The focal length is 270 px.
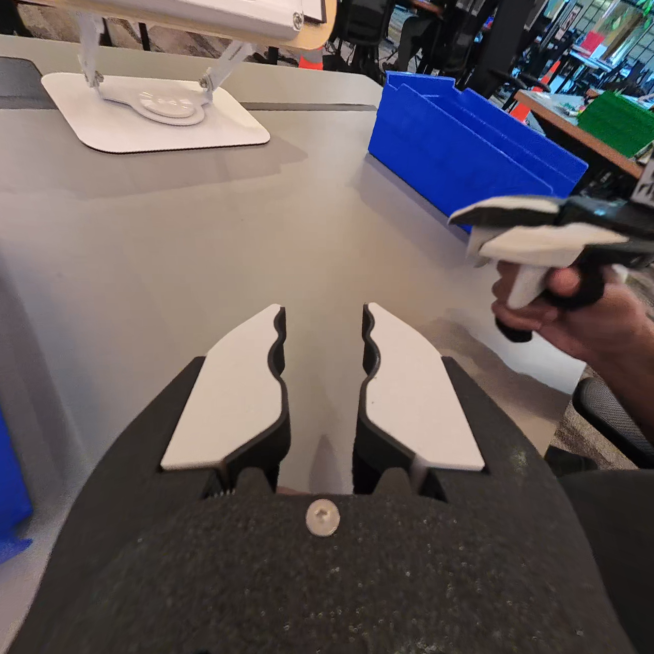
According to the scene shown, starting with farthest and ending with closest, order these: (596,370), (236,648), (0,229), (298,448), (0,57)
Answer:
(0,57) > (596,370) > (0,229) > (298,448) > (236,648)

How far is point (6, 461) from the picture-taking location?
0.135 metres

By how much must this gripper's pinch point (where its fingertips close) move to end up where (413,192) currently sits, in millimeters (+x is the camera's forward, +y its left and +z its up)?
(295, -139, 205)

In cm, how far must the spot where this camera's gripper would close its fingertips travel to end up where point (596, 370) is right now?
29.2

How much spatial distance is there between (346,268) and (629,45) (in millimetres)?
7376

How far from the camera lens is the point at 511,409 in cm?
25.7

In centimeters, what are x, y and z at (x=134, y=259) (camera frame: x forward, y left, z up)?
(22.8, 16.0, 5.6)

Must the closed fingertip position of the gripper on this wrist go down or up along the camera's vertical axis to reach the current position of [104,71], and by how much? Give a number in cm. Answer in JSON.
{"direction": "up", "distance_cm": 33.4}

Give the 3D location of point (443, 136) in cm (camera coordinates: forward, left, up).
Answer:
(37.1, -15.8, 25.8)

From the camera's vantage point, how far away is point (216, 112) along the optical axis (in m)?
0.389

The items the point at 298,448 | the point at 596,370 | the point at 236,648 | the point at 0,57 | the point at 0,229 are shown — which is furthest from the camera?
the point at 0,57

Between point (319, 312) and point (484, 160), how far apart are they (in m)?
0.303

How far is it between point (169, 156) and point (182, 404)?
34.9cm

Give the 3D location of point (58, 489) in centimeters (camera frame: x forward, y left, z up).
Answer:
(14.2, 13.9, -8.4)

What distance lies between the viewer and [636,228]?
183mm

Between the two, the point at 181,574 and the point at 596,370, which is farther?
the point at 596,370

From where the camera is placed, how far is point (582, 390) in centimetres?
34.4

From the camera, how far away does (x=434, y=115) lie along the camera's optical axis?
365mm

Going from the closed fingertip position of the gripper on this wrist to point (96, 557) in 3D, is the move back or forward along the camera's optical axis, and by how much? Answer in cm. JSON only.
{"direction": "back", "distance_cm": 9.6}

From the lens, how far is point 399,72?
0.403 meters

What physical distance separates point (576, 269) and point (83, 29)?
0.448 metres

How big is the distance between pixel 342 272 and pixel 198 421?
9.50 inches

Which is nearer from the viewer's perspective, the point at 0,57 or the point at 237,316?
the point at 237,316

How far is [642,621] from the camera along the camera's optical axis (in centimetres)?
14.1

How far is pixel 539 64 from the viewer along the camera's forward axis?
3589 mm

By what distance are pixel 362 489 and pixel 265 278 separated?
0.622 ft

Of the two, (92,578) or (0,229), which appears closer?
(92,578)
